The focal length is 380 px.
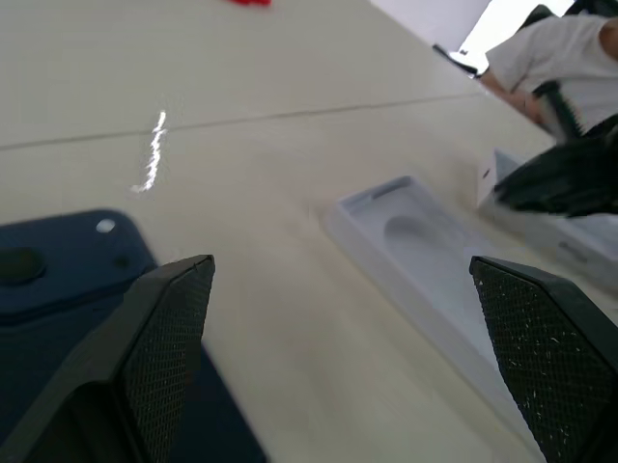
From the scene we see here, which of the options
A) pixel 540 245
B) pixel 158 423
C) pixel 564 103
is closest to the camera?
pixel 158 423

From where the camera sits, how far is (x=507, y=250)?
0.315 meters

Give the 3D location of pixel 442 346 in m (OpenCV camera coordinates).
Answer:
(0.076, 0.065, 0.217)

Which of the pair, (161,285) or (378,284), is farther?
(378,284)

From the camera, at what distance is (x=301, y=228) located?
0.241 meters

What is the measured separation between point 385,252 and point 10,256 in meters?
0.183

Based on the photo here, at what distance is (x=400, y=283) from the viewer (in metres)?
0.226

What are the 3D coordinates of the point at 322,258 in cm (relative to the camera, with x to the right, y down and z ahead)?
(0.8, 1.5, 23.2)

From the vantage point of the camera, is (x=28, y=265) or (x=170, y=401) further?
(x=28, y=265)

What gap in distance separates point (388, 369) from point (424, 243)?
109 mm

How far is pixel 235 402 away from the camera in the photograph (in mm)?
144

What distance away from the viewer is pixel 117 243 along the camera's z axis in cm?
16.6

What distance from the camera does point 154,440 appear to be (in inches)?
2.55

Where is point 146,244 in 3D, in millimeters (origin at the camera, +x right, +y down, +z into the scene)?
(-74, 5, 172)

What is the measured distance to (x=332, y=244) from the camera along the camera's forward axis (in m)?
0.243

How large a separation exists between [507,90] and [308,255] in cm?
95.0

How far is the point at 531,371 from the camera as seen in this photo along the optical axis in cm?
7.5

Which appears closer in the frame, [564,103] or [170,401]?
[170,401]

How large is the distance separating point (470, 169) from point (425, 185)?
106 millimetres

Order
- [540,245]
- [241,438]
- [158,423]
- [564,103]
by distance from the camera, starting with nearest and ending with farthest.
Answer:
1. [158,423]
2. [241,438]
3. [564,103]
4. [540,245]

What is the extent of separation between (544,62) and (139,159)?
1033 mm

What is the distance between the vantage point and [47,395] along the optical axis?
54mm

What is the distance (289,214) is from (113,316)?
0.596 ft
